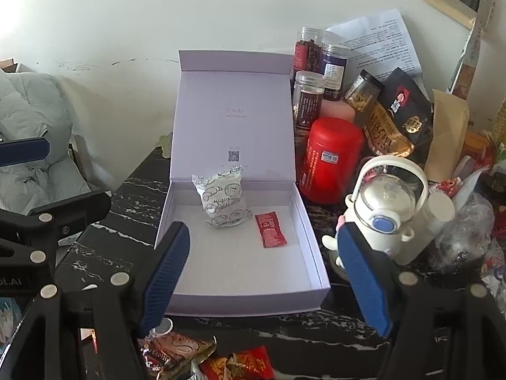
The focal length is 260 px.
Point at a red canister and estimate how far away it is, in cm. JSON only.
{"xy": [335, 142], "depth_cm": 44.7}
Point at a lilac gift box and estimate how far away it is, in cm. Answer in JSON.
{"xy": [233, 112], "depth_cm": 49.2}
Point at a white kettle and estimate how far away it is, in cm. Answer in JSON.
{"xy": [381, 206], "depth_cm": 28.8}
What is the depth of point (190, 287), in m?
0.330
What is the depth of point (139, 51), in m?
0.645
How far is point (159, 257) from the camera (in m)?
0.083
